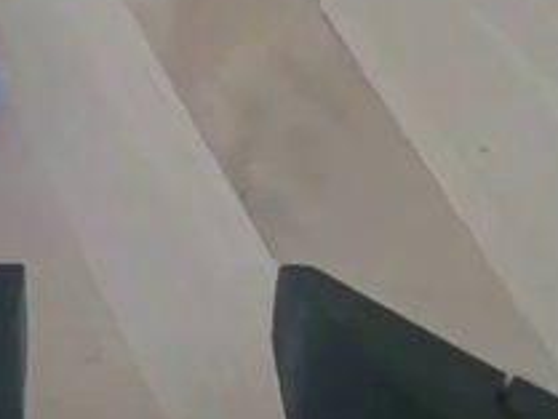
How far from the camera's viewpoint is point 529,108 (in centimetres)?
25.3

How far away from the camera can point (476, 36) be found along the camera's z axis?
0.258 metres

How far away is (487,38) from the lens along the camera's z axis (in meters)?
0.257

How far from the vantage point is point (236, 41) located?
25.6cm

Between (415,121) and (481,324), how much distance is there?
5.6 cm

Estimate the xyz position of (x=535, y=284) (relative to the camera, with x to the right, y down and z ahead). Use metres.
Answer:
(0.063, 0.019, 0.243)

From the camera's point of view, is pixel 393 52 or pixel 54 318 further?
pixel 393 52

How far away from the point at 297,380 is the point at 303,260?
140mm

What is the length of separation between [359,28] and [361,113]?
26 mm

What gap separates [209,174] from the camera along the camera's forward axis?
24.6cm

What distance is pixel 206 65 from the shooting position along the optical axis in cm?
25.4

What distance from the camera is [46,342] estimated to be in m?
0.234

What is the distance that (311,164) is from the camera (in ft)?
0.814

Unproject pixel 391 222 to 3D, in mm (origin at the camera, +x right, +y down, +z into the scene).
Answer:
(28, 3, 245)

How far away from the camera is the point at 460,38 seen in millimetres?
257

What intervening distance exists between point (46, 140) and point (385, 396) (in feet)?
0.611

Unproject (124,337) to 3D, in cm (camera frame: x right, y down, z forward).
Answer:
(-4.2, 3.5, 23.5)

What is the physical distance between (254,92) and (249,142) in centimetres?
1.5
